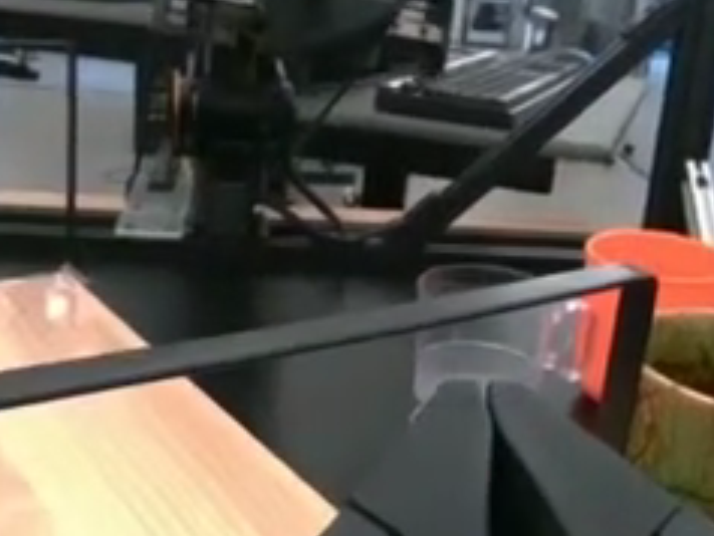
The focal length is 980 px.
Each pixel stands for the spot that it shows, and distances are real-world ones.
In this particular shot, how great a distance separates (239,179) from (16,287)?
23.5cm

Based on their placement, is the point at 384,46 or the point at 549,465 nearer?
the point at 549,465

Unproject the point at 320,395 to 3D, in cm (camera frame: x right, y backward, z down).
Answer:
(-0.9, -24.5, 3.2)

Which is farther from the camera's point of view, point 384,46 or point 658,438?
point 384,46

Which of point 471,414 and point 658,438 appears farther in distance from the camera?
point 658,438

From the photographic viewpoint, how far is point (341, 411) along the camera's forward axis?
248 millimetres

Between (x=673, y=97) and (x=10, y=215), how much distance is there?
0.53 metres

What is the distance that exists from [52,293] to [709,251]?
14.90 inches

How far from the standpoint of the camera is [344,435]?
0.25 m

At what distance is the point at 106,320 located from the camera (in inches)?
20.71

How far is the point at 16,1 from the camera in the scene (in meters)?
1.14

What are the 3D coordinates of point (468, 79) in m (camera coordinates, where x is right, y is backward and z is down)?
(0.130, -1.128, -0.218)

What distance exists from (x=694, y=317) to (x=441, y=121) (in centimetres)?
64.0

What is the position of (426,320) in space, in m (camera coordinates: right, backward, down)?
(0.014, -0.199, 0.011)

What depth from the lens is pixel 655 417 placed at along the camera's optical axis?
340 mm

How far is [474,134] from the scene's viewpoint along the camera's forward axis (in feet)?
3.28

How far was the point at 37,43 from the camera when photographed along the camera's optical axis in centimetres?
115.3

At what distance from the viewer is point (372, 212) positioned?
89.2 cm

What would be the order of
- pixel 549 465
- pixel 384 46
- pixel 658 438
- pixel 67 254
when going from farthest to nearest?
pixel 67 254 > pixel 384 46 > pixel 658 438 > pixel 549 465

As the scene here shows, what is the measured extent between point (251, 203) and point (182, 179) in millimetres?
125

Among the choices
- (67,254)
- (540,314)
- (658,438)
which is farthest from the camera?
(67,254)

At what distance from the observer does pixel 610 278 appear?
23.2 cm

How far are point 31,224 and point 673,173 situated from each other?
50.7 cm
